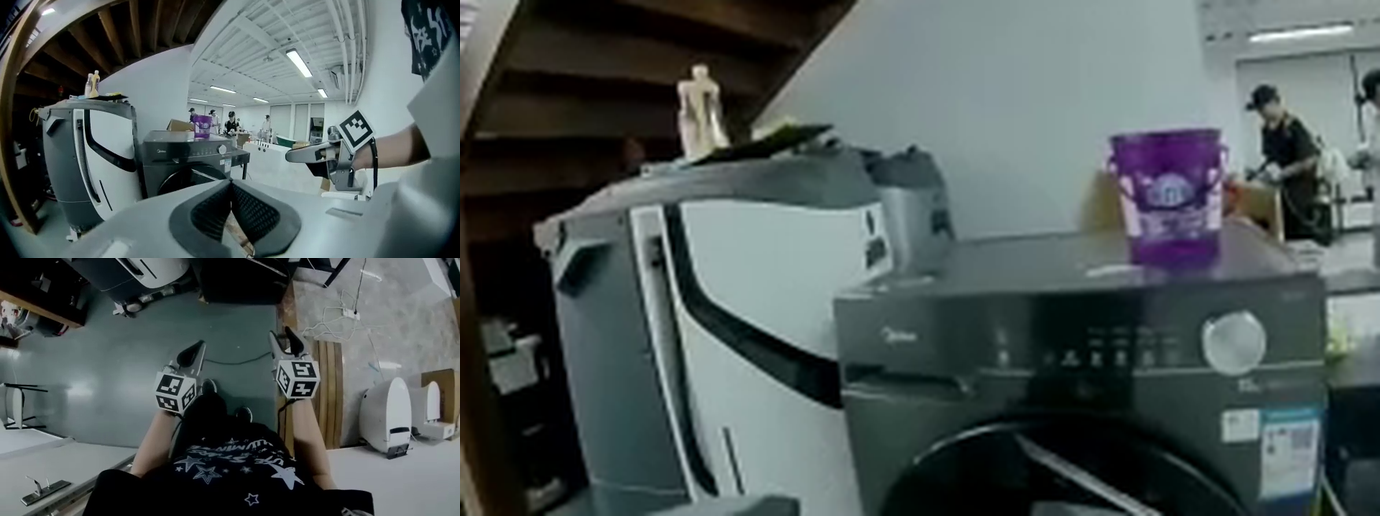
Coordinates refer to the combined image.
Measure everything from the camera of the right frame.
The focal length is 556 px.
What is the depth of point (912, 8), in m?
2.044
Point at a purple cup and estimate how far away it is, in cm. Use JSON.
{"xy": [1171, 190], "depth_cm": 70.3}
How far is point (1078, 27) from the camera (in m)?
1.896
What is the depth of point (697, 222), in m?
0.937
